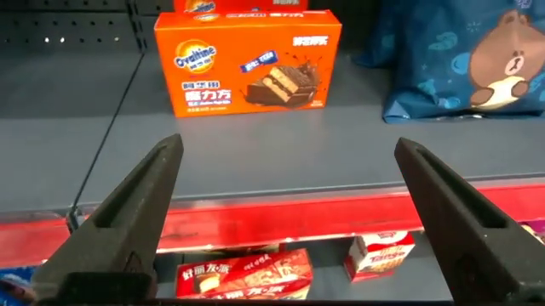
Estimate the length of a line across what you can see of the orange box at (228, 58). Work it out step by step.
Physical span ≈ 17.8 cm
Edges: (160, 58), (335, 58)
Span in pixels = 335 − 160 = 175 px
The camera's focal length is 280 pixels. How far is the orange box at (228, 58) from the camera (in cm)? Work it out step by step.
Depth = focal length × physical span ÷ span in pixels = 280 × 17.8 ÷ 175 = 28.5 cm
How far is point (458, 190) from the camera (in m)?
0.090
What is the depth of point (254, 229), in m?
0.250
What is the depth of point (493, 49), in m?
0.276
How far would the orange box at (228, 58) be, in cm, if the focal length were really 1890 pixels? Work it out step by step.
Depth = focal length × physical span ÷ span in pixels = 1890 × 17.8 ÷ 175 = 192.2 cm
